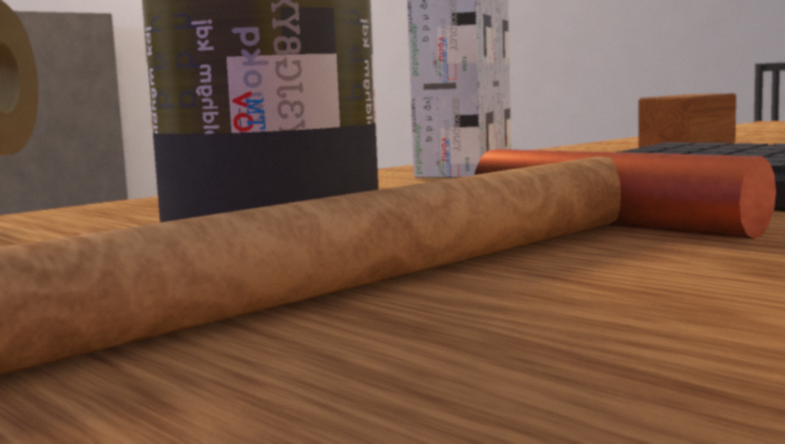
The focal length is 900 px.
Q: Let me check the distance from the block located at [687, 118] to the hammer located at [351, 242].
A: 44.9 centimeters.
Q: what's the gap in depth from the hammer located at [351, 242] to the block located at [687, 118]
A: 38.9 centimeters.
Q: Could you estimate how far the spot at pixel [566, 265] is from the camera?
A: 26.4 centimeters.
Q: Not the pixel distance, the real one: how far is the spot at pixel [205, 89] from the spot at pixel [154, 313]?
A: 14.3 centimeters.
Q: Estimate the distance that separates the spot at pixel [566, 265] and the spot at pixel [651, 264].
A: 2.4 centimeters.
Q: Distance from camera to the spot at pixel [14, 206] minus distance to the spot at pixel [651, 264]: what is it?
A: 267.8 centimeters.
Q: How much more distant from the viewpoint is the spot at pixel [205, 89] than the spot at pixel [154, 313]?
A: 12.6 centimeters.
